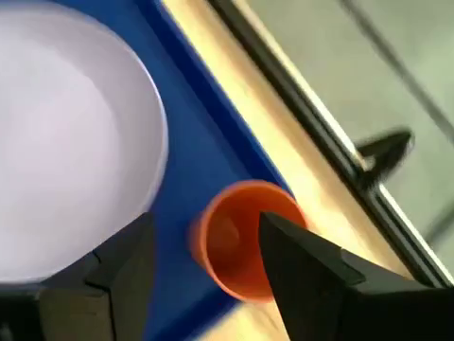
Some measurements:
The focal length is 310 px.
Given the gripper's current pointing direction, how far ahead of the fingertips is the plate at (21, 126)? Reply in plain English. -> The forward distance from the fingertips along the gripper's pointing direction to the plate at (21, 126) is 195 millimetres.
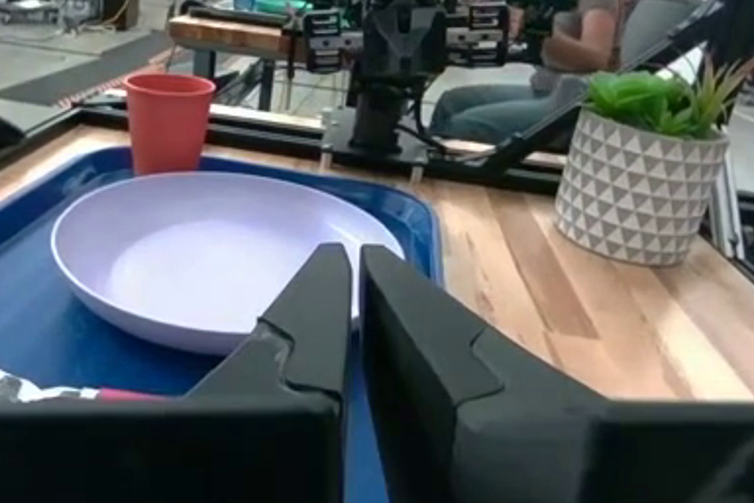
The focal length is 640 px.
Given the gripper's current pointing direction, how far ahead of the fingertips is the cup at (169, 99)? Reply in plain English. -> The forward distance from the fingertips along the gripper's pointing direction to the cup at (169, 99) is 405 millimetres.
